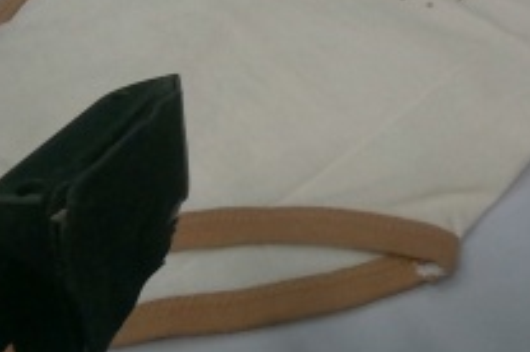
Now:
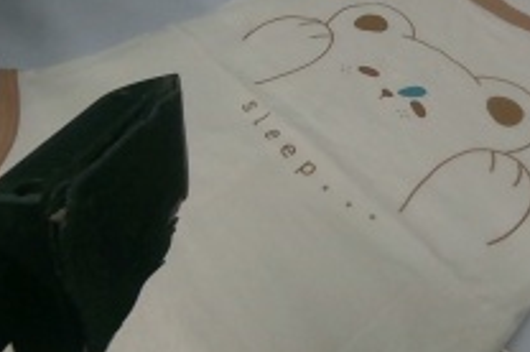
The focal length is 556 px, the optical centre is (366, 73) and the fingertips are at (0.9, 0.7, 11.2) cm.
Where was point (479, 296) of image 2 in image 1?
out of view
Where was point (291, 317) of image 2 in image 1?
[352, 82]
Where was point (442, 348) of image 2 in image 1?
[519, 96]
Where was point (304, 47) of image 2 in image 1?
out of view
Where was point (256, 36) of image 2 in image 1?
out of view
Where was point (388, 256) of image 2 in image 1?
[451, 32]
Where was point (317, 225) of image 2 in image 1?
[371, 14]
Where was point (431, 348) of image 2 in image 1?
[508, 97]
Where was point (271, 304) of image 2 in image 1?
[329, 74]
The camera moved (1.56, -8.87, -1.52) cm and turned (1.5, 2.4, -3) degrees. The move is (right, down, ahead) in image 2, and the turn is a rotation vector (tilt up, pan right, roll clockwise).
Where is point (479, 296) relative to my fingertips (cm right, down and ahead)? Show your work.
In image 1: out of view, so can't triangulate
Depth ≈ 22.8 cm
Right of the camera = (x − centre x) × depth ÷ focal length = (479 − 366) × 22.8 ÷ 556 = 4.6 cm
Down from the camera = (y − centre y) × depth ÷ focal length = (296 − 73) × 22.8 ÷ 556 = 9.1 cm
From the fingertips = (right, down, depth) − fingertips = (4.6, 9.1, 22.8) − (0.9, 0.7, 11.2) = (3.7, 8.4, 11.6) cm
Between the fingers? no
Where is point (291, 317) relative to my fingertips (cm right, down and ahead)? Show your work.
In image 1: (352, 82)
Lens distortion: small
Without the rotation = (352, 82) rotated by (-1.5, -2.4, 3) degrees = (328, 95)
Shift in y = 95 − 317 = -222 px
Pixels from centre = 95 − 73 = 22 px
Depth = (focal length × move down − pixels from centre × move ahead) ÷ shift = (556 × (-8.87) − 22 × (-1.52)) ÷ (-222) = (-4931.72 − (-33.44)) ÷ (-222) = -4898.28 ÷ (-222) = 22.1 cm
Right of the camera = (x − centre x) × depth ÷ focal length = (291 − 366) × 22.1 ÷ 556 = -3.0 cm
Down from the camera = (y − centre y) × depth ÷ focal length = (317 − 73) × 22.1 ÷ 556 = 9.7 cm
From the fingertips = (right, down, depth) − fingertips = (-3.0, 9.7, 22.1) − (0.9, 0.7, 11.2) = (-3.9, 9.0, 10.9) cm
Between the fingers? no
